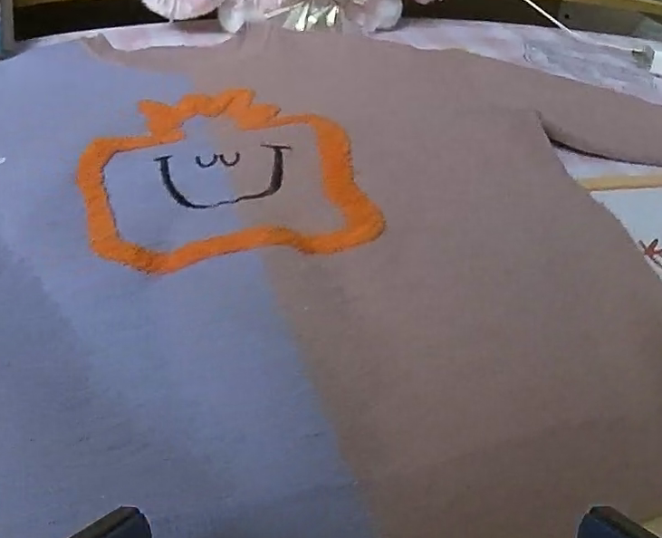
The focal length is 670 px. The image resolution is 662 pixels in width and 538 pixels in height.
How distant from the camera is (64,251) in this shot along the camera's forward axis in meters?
0.274

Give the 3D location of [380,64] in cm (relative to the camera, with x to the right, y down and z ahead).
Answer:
(3.4, -14.5, 46.4)

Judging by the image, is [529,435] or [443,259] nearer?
[529,435]

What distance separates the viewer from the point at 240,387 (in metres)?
0.220

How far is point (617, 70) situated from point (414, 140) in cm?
31.9

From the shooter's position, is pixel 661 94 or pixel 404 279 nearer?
pixel 404 279

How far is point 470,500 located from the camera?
19.3 cm

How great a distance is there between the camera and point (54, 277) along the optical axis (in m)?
0.260

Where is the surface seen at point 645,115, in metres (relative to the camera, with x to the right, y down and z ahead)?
(0.237, -0.123, 0.470)

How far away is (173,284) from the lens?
0.856 feet

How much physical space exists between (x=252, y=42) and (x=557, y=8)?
0.402 meters

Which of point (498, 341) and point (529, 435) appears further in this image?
point (498, 341)

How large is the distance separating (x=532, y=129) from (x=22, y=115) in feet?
1.008

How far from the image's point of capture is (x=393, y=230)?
0.993ft

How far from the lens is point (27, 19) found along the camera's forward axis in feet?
1.748

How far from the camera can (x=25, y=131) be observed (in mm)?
355

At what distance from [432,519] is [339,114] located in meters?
0.266
